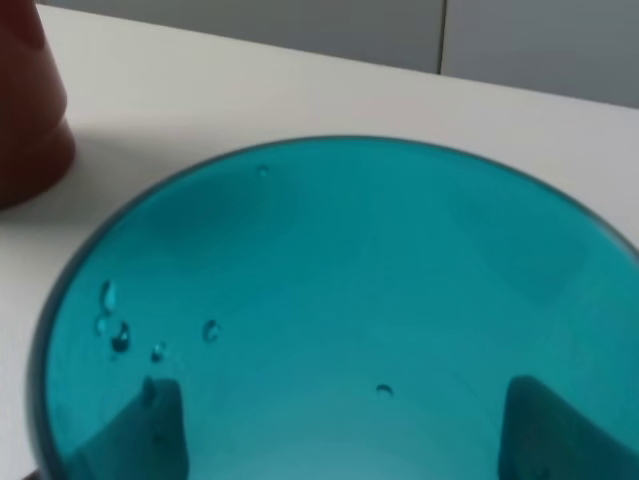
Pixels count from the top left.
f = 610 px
Of pixel (254, 131) and pixel (599, 206), the more distant from the viewpoint is pixel (254, 131).
The distance between the lens and pixel (520, 163) is 0.250 metres.
Along the camera's viewing axis, pixel (74, 155) is 0.256 metres out.
